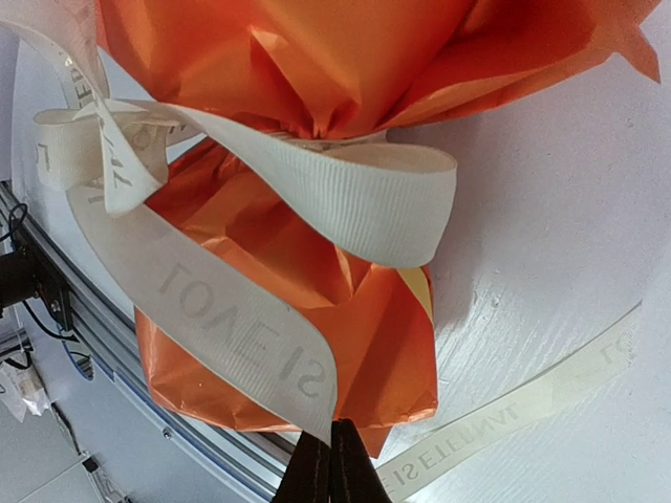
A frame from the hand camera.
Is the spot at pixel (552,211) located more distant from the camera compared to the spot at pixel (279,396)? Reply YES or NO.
YES
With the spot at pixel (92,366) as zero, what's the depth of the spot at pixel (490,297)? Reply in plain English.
Close to -21 cm.
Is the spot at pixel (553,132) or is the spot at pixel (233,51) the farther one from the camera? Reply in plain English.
The spot at pixel (553,132), by depth.
